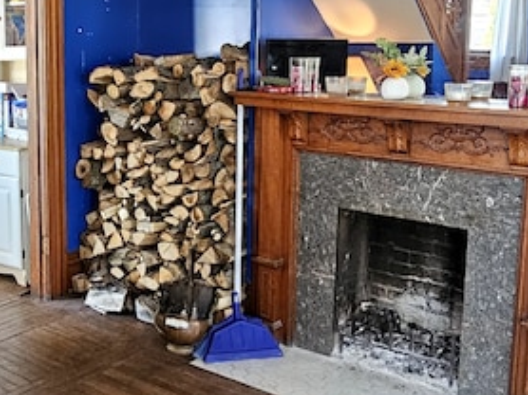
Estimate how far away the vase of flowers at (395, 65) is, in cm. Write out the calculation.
Opposite edges: (365, 63), (429, 63)
True size: about 25.2 cm
Apparent size = 429 - 365 = 64 px
Focal length: about 720 px
Depth = focal length * true size / apparent size = 720 * 25.2 / 64 = 283.5 cm
